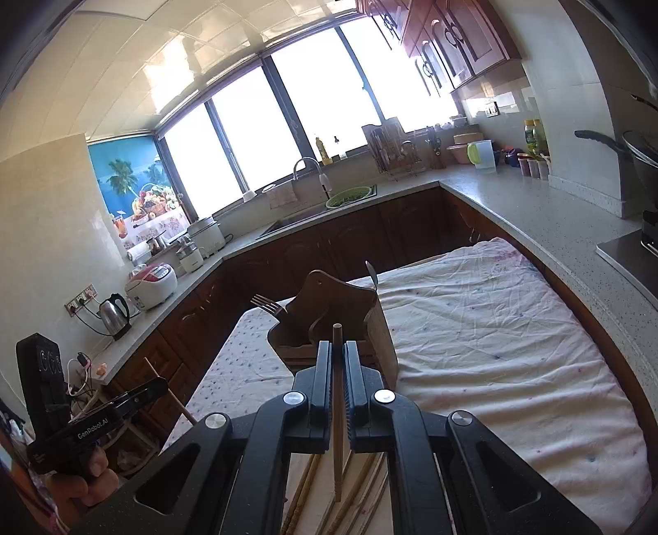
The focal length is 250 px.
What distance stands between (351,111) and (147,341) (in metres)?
2.021

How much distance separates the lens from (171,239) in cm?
190.7

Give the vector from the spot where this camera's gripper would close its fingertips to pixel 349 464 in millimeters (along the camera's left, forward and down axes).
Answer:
(-17, 126, 189)

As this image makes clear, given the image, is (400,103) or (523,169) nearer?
(523,169)

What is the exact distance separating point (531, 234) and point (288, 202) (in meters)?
1.729

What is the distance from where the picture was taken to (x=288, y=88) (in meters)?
1.600

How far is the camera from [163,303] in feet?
3.963

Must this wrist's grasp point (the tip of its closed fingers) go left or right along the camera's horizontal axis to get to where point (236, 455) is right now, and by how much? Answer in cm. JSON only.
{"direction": "left", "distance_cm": 3.1}

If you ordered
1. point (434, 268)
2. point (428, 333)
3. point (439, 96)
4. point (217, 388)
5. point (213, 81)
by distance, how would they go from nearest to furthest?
point (428, 333) → point (217, 388) → point (434, 268) → point (439, 96) → point (213, 81)

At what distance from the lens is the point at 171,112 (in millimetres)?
1673

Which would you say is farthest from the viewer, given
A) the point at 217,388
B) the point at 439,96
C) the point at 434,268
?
the point at 439,96

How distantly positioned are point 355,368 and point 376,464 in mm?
238

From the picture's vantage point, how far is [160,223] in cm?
182.0

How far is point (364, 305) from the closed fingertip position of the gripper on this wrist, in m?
0.198

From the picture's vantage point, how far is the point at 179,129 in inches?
71.59

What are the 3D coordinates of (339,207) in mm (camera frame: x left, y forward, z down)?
(-29, 1393, -423)

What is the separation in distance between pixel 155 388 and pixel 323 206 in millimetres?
1645

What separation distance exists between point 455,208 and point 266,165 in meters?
1.621

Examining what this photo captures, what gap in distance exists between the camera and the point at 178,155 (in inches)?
76.85

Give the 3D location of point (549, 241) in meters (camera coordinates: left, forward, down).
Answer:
(-0.433, 0.370, -0.082)

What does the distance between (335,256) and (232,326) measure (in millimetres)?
793

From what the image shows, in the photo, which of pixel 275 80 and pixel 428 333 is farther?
pixel 275 80

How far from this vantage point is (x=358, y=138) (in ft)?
5.703

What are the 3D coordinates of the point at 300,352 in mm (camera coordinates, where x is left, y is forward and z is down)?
(44, 324, 92)

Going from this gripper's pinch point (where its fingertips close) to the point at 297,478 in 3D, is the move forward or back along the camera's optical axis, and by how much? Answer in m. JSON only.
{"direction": "forward", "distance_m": 0.127}

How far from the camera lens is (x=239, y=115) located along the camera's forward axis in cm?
175.4

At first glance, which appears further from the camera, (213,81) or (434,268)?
(213,81)
